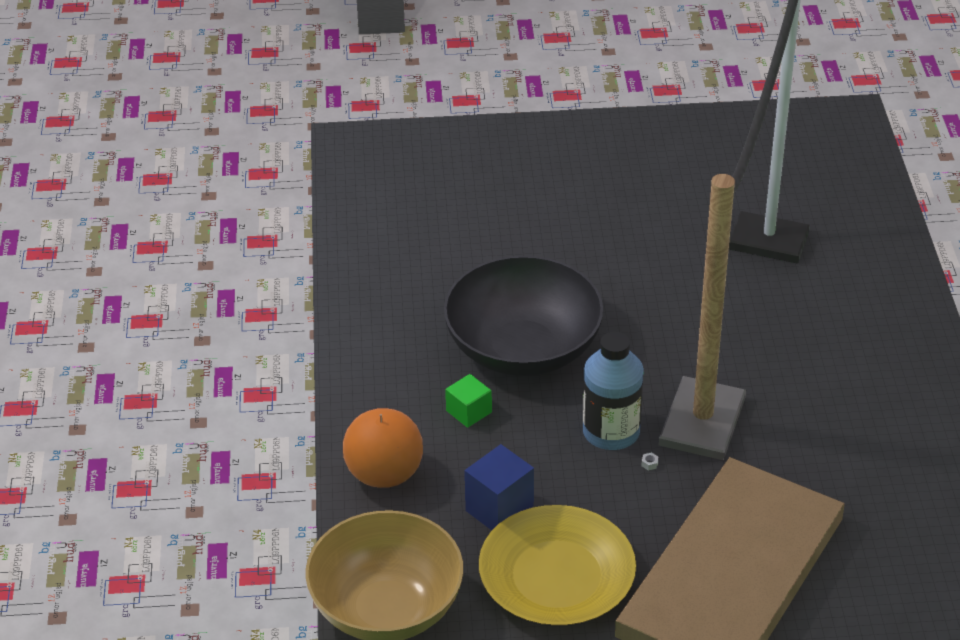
From where the picture was taken, the block located at column 468, row 400 is about 218 cm away.
The camera is separated from the bottle located at column 612, row 394 by 212 cm.
Comparing the box located at column 733, row 560 with the spot at column 493, row 34, the nearer to the camera is the box located at column 733, row 560.
